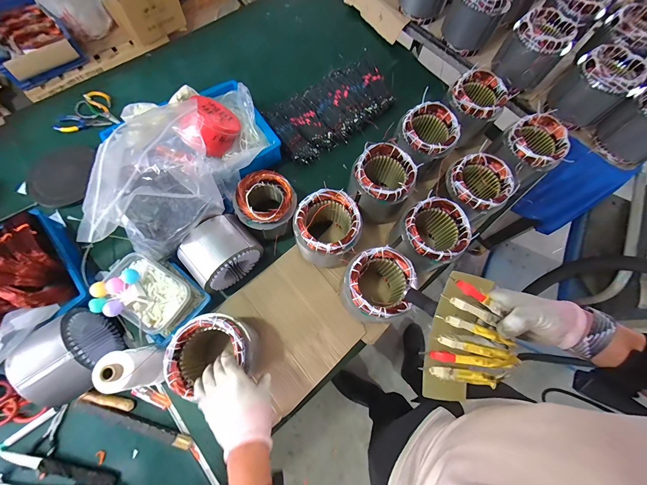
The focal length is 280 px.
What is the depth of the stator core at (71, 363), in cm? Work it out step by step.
Edge pixels: (24, 398), (106, 317)
Physical size ≈ 23.9 cm
Size in pixels = √((106 − 24)² + (398 − 317)²) = 115 px
Distance = focal length × physical size ÷ size in pixels = 280 × 23.9 ÷ 115 = 58.2 cm
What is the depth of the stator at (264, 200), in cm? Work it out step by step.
Edge pixels: (265, 169), (266, 240)
Physical size ≈ 17.7 cm
Size in pixels = √((266 − 265)² + (240 − 169)²) = 71 px
Distance = focal length × physical size ÷ size in pixels = 280 × 17.7 ÷ 71 = 69.8 cm
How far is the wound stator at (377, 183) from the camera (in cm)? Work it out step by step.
Edge pixels: (404, 151), (362, 216)
Physical size ≈ 19.8 cm
Size in pixels = √((404 − 362)² + (216 − 151)²) = 77 px
Distance = focal length × physical size ÷ size in pixels = 280 × 19.8 ÷ 77 = 72.0 cm
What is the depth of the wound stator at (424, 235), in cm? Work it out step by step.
Edge pixels: (405, 256), (459, 205)
Physical size ≈ 18.1 cm
Size in pixels = √((459 − 405)² + (256 − 205)²) = 74 px
Distance = focal length × physical size ÷ size in pixels = 280 × 18.1 ÷ 74 = 68.5 cm
